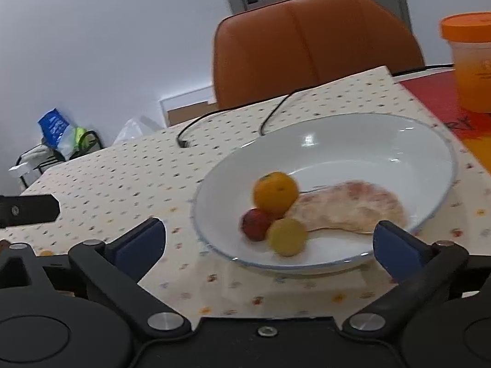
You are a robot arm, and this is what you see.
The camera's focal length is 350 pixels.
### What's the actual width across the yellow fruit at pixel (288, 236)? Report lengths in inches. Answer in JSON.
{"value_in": 1.1}

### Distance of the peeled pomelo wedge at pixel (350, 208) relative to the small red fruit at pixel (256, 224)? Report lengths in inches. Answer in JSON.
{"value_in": 2.8}

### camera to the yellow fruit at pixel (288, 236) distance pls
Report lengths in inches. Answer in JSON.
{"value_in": 8.9}

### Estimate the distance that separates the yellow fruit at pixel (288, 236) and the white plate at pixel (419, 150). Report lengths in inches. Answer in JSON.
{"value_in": 5.3}

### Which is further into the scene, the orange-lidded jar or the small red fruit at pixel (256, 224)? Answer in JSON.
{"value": "orange-lidded jar"}

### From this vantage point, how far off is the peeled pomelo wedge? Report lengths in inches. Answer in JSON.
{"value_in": 9.4}

